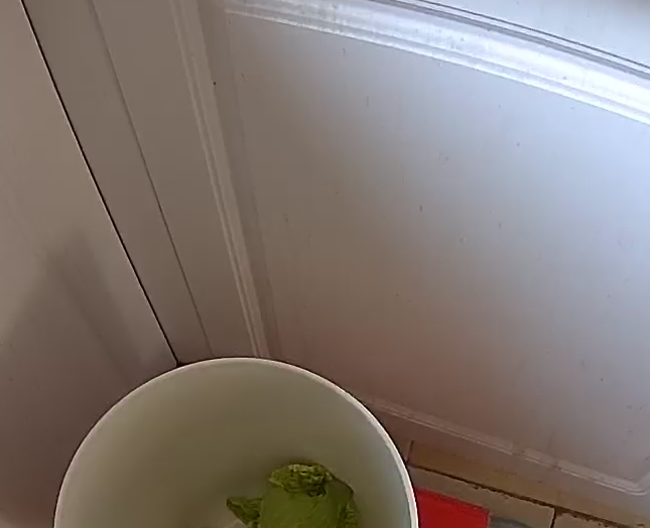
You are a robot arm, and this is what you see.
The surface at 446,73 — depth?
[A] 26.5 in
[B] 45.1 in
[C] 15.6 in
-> [C] 15.6 in
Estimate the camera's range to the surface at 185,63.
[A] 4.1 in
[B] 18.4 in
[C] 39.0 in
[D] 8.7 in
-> [B] 18.4 in
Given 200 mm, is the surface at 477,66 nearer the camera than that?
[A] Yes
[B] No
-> [B] No
